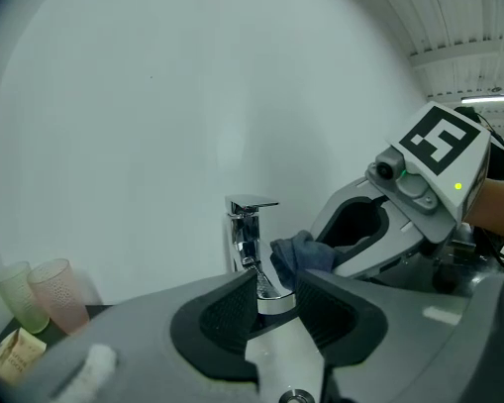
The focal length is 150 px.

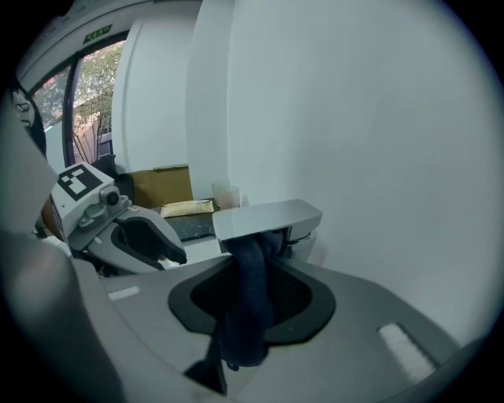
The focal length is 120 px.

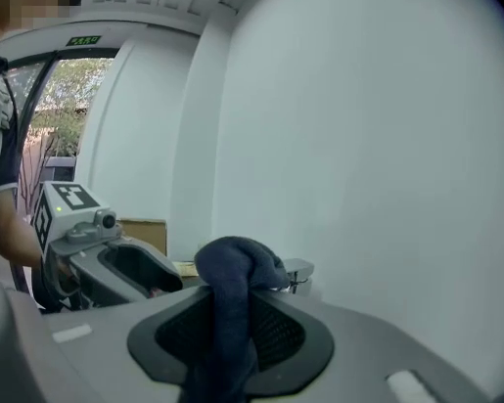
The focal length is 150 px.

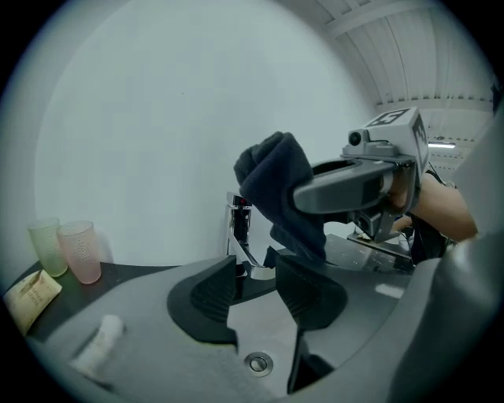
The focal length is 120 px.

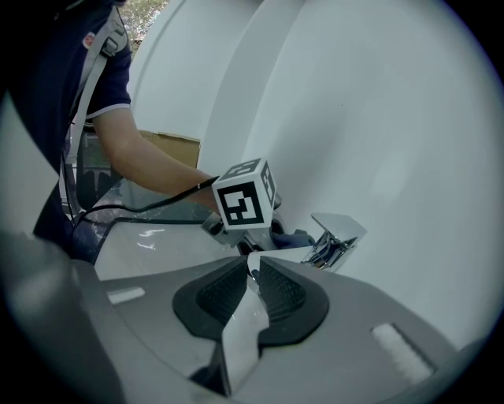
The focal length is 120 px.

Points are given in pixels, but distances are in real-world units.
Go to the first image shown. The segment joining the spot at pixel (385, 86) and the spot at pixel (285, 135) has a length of 816 mm.
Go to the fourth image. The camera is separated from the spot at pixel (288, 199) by 92 mm.
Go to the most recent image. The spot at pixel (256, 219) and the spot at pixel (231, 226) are 35 mm apart.
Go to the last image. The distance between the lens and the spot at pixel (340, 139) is 200 mm.
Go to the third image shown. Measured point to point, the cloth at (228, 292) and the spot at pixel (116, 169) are 1005 mm apart.
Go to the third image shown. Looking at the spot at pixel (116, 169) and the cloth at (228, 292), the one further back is the spot at pixel (116, 169).
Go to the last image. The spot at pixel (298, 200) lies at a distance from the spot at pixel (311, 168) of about 84 mm.
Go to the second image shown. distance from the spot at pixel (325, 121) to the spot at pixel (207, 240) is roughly 364 mm
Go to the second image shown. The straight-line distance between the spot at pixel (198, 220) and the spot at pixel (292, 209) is 355 mm.
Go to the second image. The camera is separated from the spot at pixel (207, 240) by 312 mm.
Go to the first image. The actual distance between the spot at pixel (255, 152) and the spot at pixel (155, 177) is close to 175 mm.
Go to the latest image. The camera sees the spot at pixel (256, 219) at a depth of 130 mm.
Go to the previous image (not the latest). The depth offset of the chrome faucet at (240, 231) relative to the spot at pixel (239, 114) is -45 mm.
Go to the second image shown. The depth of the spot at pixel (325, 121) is 124 mm.
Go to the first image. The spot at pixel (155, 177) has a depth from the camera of 216 mm.
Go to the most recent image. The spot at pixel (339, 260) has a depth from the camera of 134 mm.
